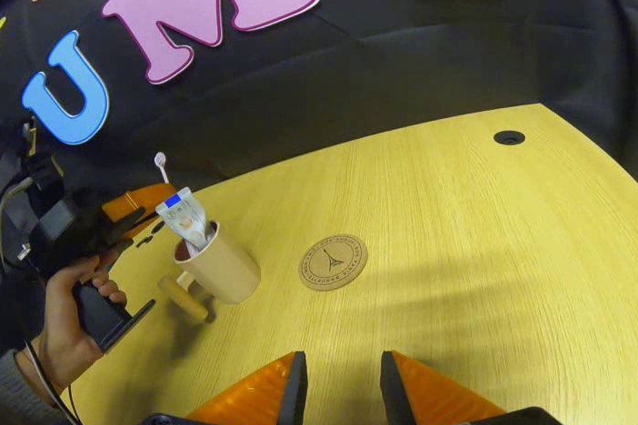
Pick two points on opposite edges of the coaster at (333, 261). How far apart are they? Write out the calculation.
Actual span ~ 9.0 cm
Opposite edges: (301, 278), (364, 247)
Span in pixels = sqrt((364 - 301)**2 + (278 - 247)**2) = 70 px
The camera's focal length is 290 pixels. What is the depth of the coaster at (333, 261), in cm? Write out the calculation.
Depth = focal length * actual span / span in pixels = 290 * 9.0 / 70 = 37.3 cm
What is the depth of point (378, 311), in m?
0.278
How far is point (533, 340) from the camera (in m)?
0.183
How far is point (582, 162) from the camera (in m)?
0.291
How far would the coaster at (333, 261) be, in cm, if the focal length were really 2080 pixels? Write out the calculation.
Depth = focal length * actual span / span in pixels = 2080 * 9.0 / 70 = 267.4 cm
